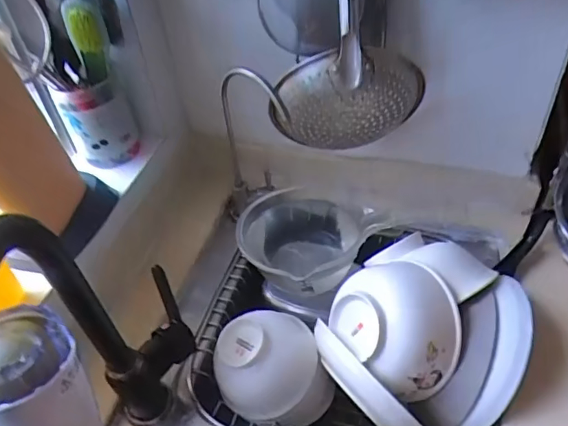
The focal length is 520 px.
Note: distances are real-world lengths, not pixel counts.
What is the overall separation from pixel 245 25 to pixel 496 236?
1.397 ft

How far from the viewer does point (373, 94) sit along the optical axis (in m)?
0.56

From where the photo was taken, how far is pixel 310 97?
56.6cm

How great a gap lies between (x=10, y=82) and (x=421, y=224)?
0.50 meters

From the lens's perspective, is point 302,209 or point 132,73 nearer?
point 132,73

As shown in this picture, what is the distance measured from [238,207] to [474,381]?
395mm

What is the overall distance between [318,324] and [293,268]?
123 mm

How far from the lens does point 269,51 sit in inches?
24.02

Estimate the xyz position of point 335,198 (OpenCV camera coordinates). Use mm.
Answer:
(72, -21, 730)

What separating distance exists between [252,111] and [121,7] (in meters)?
0.19

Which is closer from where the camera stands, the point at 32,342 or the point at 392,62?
the point at 32,342

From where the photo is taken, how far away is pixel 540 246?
0.64 meters

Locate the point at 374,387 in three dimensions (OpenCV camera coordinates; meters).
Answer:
(0.088, 0.171, 0.503)

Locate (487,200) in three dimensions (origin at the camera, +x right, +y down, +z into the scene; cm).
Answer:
(27.1, -1.6, 68.6)

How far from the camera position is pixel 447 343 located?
0.50 m

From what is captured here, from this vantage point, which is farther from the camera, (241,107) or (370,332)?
(241,107)

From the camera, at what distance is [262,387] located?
0.55m

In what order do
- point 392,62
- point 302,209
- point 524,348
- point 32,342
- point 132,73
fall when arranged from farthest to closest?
point 302,209
point 132,73
point 392,62
point 524,348
point 32,342

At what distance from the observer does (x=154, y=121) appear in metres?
0.71

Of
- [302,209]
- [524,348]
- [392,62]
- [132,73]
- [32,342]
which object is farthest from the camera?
[302,209]

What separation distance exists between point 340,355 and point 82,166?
45.7cm

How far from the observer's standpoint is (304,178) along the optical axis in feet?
2.59

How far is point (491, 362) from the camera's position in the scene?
503 millimetres
